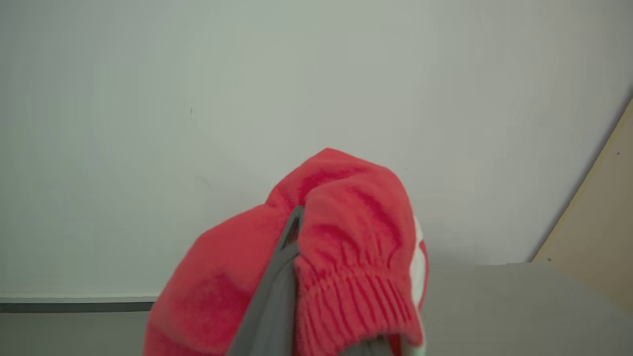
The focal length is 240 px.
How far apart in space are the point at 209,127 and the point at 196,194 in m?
0.158

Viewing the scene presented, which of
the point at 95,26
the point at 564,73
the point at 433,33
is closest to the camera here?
the point at 95,26

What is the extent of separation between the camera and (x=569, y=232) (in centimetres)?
74.7

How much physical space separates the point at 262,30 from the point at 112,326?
81.7cm

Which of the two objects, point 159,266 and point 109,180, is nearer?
point 109,180

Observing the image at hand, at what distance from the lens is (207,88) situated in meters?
0.473

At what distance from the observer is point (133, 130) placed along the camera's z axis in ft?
1.575

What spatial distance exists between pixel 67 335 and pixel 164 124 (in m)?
0.622

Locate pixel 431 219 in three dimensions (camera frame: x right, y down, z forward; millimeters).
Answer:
(331, 62, 696)

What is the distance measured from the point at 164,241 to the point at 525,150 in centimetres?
97.7

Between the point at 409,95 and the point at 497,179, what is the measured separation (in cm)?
37.7

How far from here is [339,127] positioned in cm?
54.5

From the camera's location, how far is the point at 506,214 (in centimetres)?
73.7

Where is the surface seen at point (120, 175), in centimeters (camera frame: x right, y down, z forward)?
(-41.9, -4.9, 51.2)

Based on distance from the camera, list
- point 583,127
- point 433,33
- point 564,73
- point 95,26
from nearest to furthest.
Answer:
point 95,26
point 433,33
point 564,73
point 583,127

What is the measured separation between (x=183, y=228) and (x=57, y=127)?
312 millimetres

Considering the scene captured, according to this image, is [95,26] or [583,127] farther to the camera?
[583,127]

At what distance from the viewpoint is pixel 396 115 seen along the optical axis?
551mm

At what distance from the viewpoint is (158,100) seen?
466 mm

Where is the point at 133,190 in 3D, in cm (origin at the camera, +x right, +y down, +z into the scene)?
(-40.4, -1.8, 52.9)

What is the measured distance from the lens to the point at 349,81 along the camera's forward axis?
506 millimetres

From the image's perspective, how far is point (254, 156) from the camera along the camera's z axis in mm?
544

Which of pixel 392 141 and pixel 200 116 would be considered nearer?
pixel 200 116
